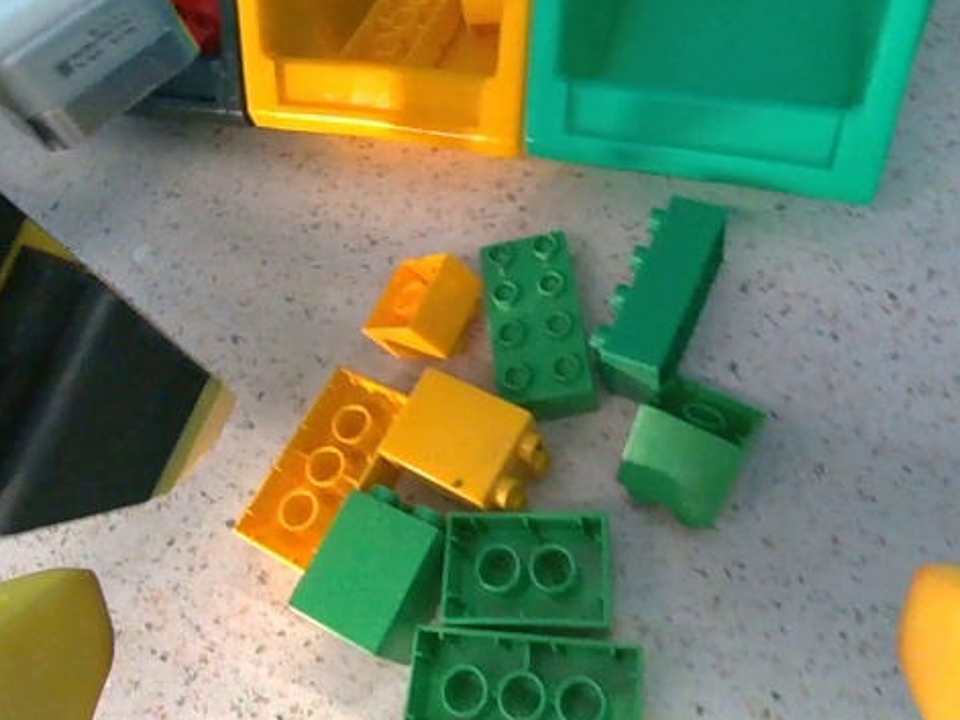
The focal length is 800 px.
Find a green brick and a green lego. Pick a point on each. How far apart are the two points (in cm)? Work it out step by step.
Green brick: pixel (520, 570), depth ≈ 22.9 cm
Green lego: pixel (494, 694), depth ≈ 21.8 cm
Gap in the image plane ≈ 3.2 cm
Depth gap = 22.9 − 21.8 = 1.1 cm
Distance = √(gap in the image plane² + depth gap²) = √(3.2² + 1.1²) = 3.4 cm
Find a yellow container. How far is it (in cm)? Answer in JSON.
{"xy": [357, 41], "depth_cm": 34.9}
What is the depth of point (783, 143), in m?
0.262
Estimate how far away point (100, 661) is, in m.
0.092
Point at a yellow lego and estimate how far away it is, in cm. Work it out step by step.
Position in the image: (457, 437)
Edge pixels: (404, 410), (537, 477)
Size in the image = √((537 − 404)² + (477 − 410)²) = 149 px
Actual size ≈ 4.8 cm
Depth = focal length × actual size / size in the image = 800 × 4.8 / 149 = 25.8 cm
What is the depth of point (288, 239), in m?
0.337
